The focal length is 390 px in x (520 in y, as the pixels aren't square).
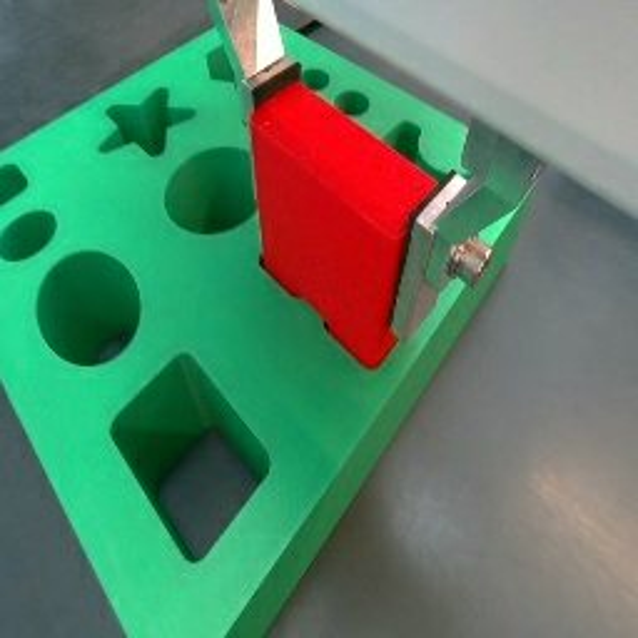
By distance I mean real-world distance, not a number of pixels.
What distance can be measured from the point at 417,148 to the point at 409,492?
14.2cm

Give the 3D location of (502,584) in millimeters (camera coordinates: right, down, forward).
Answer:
(73, 76, 148)

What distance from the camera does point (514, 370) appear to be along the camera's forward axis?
0.191 meters

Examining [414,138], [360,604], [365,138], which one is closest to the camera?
[365,138]

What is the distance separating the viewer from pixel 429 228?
0.338 ft

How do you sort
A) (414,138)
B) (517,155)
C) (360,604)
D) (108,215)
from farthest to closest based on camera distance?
1. (414,138)
2. (108,215)
3. (360,604)
4. (517,155)

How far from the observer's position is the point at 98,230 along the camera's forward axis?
0.169 metres

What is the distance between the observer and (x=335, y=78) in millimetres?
232

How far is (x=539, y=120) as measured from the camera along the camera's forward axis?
2.47 inches

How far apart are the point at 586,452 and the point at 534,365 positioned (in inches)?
1.43

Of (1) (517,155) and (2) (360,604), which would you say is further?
(2) (360,604)

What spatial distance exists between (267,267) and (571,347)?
0.515 ft

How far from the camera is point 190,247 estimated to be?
164mm

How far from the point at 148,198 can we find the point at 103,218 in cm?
2.0

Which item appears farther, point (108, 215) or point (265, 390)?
point (108, 215)

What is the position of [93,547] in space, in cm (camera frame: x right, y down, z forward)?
(-6.2, 4.8, 11.0)

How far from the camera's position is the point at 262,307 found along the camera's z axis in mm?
150

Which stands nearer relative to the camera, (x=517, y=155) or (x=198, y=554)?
(x=517, y=155)

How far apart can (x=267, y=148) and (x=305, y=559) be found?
0.106 meters

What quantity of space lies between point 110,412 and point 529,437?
0.173 metres

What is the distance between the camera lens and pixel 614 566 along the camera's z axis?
0.150 metres

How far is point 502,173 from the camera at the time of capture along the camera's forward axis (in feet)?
0.284

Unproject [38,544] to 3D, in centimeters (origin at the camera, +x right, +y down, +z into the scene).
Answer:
(-11.2, 6.9, 15.9)
